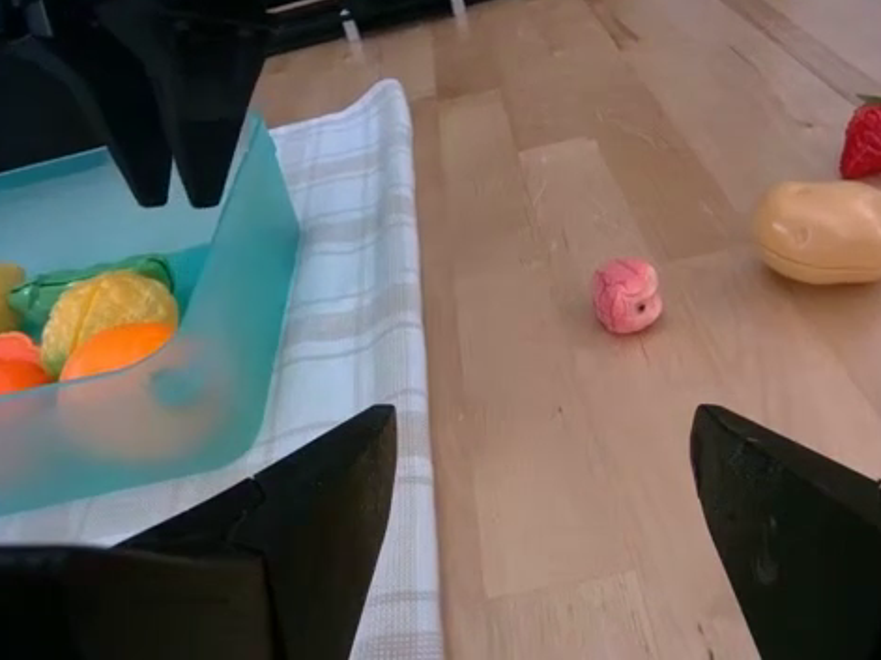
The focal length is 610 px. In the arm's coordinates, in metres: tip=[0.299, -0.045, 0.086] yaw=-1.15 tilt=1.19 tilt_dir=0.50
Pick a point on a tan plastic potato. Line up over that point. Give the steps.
Tan plastic potato: pixel (831, 227)
Going straight down, the gripper lands at: (594, 636)
Error right in the image ~ 0.106 m
Error up in the image ~ 0.124 m
Image right, in the arm's axes = (cos(yaw), sin(yaw)) = (cos(-1.15), sin(-1.15)) = (0.408, -0.913)
Image up, in the arm's axes = (-sin(yaw), cos(yaw)) = (0.913, 0.408)
Move = error right * image right + error up * image up = 0.106 * (0.408, -0.913) + 0.124 * (0.913, 0.408) = (0.156, -0.046) m
Goal = tip + move = (0.299, -0.045) + (0.156, -0.046) = (0.455, -0.091) m
Length of the move = sqrt(0.156**2 + (-0.046)**2) = 0.163 m
Already lined up (within 0.02 m)? 0.163 >= 0.02, so no
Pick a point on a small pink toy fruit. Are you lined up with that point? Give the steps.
Small pink toy fruit: pixel (627, 301)
Going straight down, the gripper lands at: (594, 636)
Error right in the image ~ 0.029 m
Error up in the image ~ 0.116 m
Image right, in the arm's axes = (cos(yaw), sin(yaw)) = (cos(-1.15), sin(-1.15)) = (0.408, -0.913)
Image up, in the arm's axes = (-sin(yaw), cos(yaw)) = (0.913, 0.408)
Move = error right * image right + error up * image up = 0.029 * (0.408, -0.913) + 0.116 * (0.913, 0.408) = (0.118, 0.021) m
Goal = tip + move = (0.299, -0.045) + (0.118, 0.021) = (0.417, -0.024) m
Length of the move = sqrt(0.118**2 + 0.021**2) = 0.120 m
Lined up (within 0.02 m)? 0.120 >= 0.02, so no
